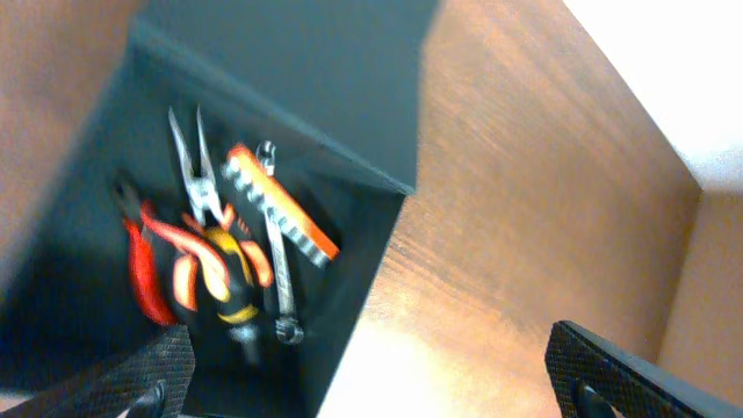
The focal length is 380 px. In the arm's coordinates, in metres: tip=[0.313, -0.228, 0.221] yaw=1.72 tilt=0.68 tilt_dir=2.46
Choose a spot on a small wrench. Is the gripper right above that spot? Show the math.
Small wrench: at (290, 334)
Spot straight below the gripper: (224, 250)
Offset right in the image ≈ 0.057 m
Offset up in the image ≈ -0.077 m
Image right, in the arm's axes = (cos(yaw), sin(yaw)) = (cos(1.72), sin(1.72)) = (-0.149, 0.989)
Image up, in the arm's axes = (-sin(yaw), cos(yaw)) = (-0.989, -0.149)
Move = offset right × image right + offset up × image up = 0.057 × (-0.149, 0.989) + (-0.077) × (-0.989, -0.149) = (0.068, 0.068) m
New position = tip + move = (0.313, -0.228) + (0.068, 0.068) = (0.381, -0.160) m
Distance to move = √(0.068² + 0.068²) = 0.096 m
Lined up (within 0.02 m)? 0.096 ≥ 0.02, so no
